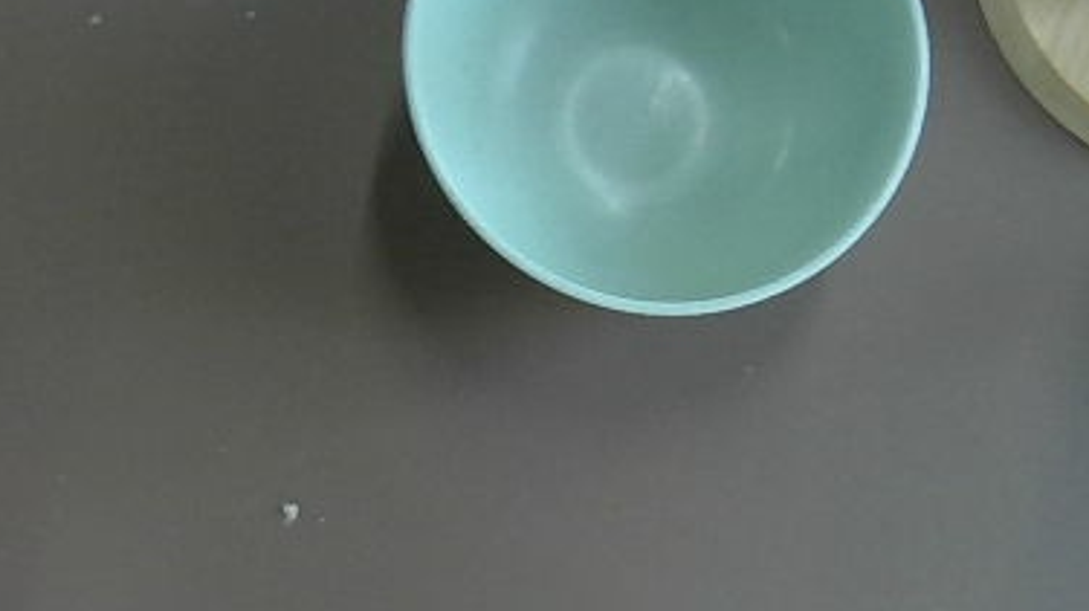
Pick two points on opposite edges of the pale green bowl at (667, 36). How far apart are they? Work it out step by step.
Actual size ≈ 13.3 cm
Edge pixels: (406, 59), (928, 59)
Size in the image = 928 − 406 = 522 px
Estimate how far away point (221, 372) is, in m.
0.390
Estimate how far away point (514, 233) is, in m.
0.353
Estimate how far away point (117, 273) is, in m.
0.392
